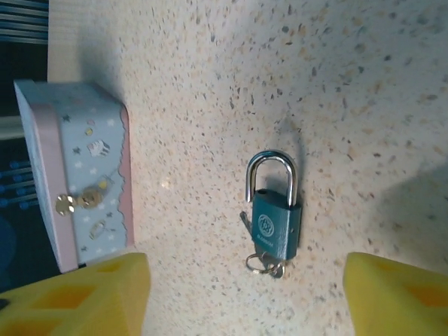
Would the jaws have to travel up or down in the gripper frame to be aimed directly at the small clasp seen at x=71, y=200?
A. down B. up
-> A. down
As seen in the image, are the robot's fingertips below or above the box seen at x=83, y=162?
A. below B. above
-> A. below
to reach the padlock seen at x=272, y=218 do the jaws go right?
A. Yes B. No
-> A. Yes
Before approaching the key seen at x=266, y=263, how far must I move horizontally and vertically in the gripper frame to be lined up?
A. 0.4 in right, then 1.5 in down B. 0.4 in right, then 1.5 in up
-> A. 0.4 in right, then 1.5 in down
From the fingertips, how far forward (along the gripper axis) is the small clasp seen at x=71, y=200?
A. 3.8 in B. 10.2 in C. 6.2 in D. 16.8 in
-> C. 6.2 in
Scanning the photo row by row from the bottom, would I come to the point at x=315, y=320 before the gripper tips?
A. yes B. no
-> A. yes
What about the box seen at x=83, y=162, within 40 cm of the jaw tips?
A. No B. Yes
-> B. Yes
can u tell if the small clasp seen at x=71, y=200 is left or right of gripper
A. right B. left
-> B. left
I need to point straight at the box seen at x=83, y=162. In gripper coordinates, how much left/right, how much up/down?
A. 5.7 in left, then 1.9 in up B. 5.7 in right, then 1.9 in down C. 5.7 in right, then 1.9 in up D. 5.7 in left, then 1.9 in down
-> D. 5.7 in left, then 1.9 in down
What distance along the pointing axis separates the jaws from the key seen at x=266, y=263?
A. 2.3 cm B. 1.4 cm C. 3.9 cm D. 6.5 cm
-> C. 3.9 cm
